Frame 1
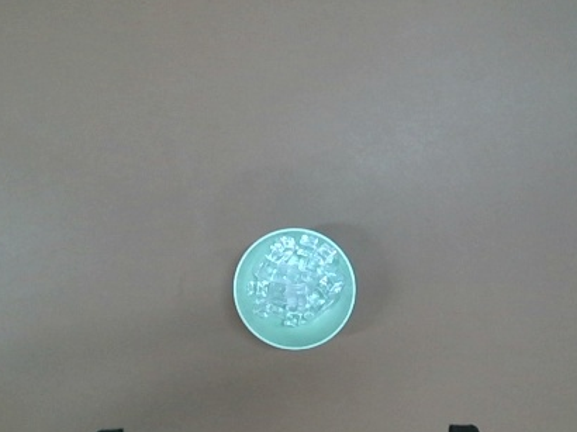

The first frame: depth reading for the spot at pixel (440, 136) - 63.3 cm
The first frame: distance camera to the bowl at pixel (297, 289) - 62.8 cm
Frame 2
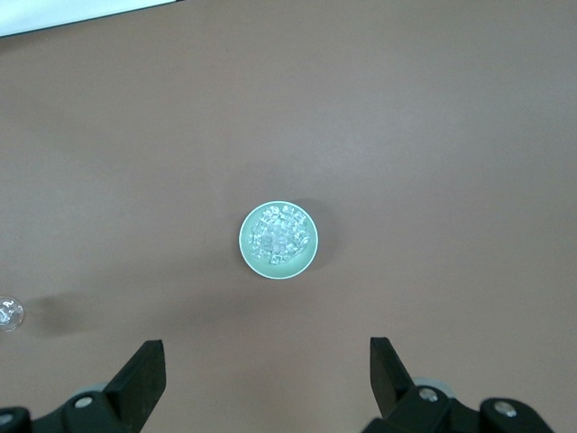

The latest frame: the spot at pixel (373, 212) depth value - 64.3 cm
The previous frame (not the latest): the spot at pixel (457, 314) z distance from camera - 63.4 cm
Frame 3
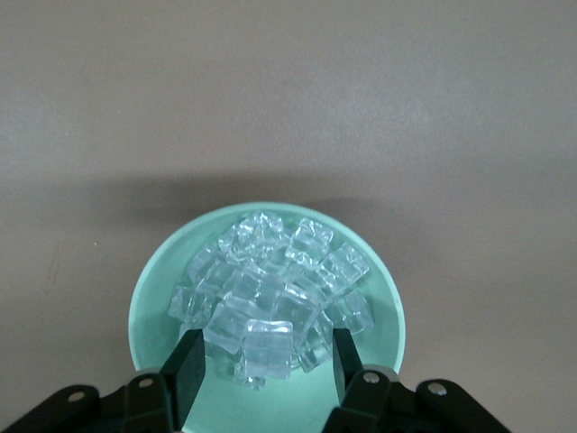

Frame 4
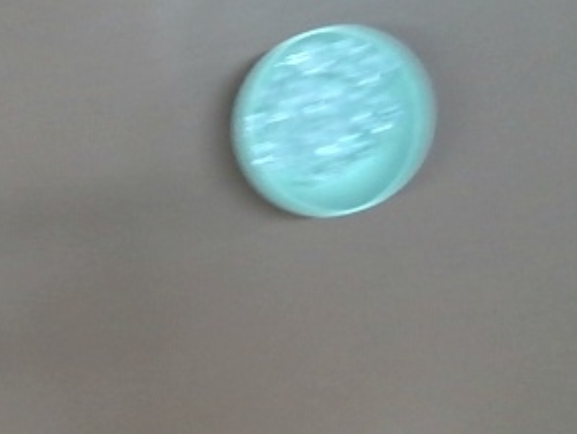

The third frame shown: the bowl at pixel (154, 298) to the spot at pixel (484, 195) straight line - 20.2 cm
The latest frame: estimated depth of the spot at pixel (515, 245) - 67.1 cm
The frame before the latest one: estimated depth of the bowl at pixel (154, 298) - 18.6 cm
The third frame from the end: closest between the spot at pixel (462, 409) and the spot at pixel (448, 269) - the spot at pixel (462, 409)
